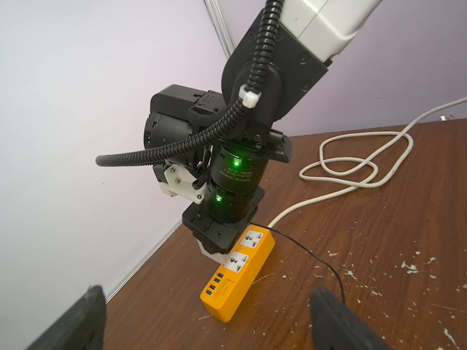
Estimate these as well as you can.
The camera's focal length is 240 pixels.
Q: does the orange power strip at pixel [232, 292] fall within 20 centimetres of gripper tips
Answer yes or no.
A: no
